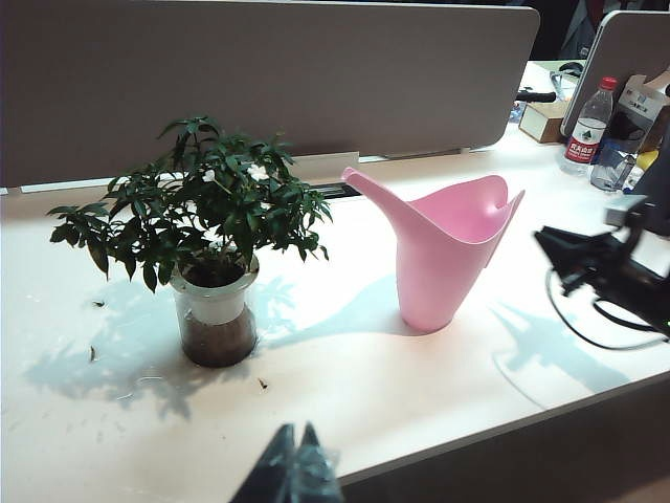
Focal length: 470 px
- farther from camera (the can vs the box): the box
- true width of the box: 11.9 centimeters
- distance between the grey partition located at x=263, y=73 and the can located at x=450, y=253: 55.5 centimeters
